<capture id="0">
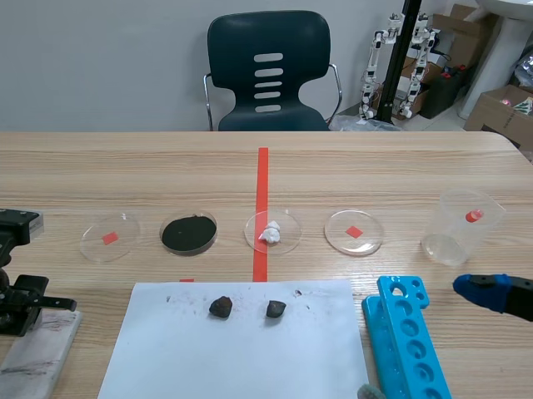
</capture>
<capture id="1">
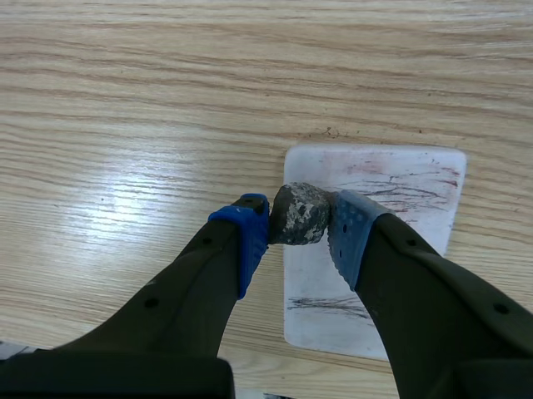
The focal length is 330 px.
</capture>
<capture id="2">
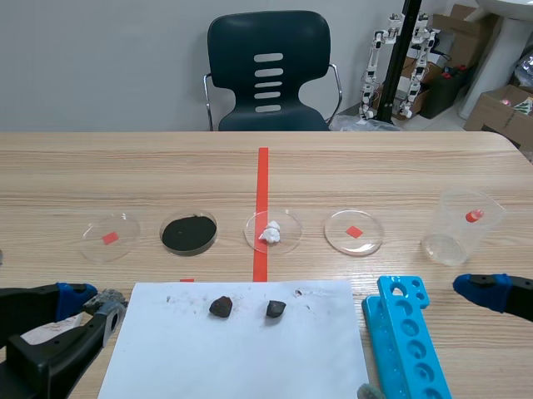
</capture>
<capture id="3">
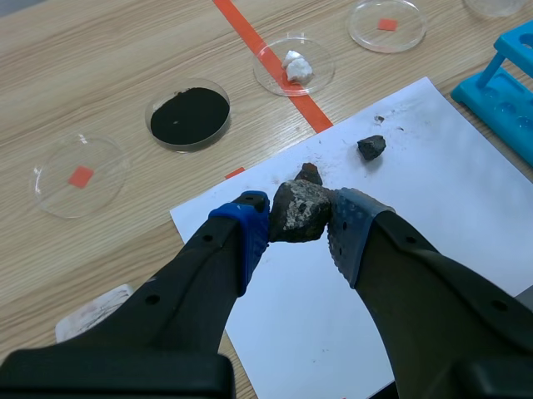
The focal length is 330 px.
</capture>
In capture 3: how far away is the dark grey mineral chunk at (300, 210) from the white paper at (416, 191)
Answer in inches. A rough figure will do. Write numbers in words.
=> eight inches
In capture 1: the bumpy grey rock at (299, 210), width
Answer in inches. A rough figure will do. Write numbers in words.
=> one inch
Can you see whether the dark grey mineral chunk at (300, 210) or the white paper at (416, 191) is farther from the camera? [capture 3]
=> the white paper
